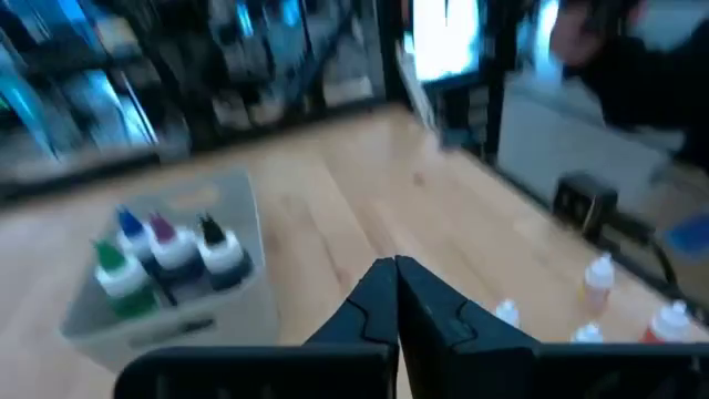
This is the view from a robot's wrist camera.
The Euclidean distance from the surface at (569, 300) to the surface at (564, 130) measures 202 centimetres.
The camera sees the surface at (569, 300) at a depth of 29 centimetres.
Of the surface at (564, 326) and the surface at (29, 354), nearest the camera position is the surface at (564, 326).
In this image, the depth of the surface at (162, 208) is roughly 38 centimetres.
Checking the surface at (564, 130) against the surface at (383, 105), the one with less depth is the surface at (383, 105).
